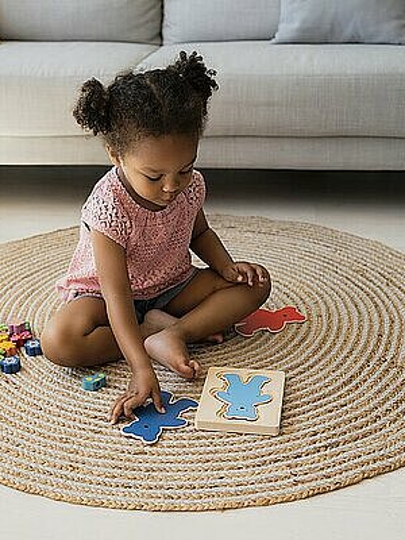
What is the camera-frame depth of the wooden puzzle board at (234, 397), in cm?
168.5
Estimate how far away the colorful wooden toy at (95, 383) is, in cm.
178.7
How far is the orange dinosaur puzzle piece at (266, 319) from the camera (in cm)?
203.6
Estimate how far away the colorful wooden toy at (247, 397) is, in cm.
171.2
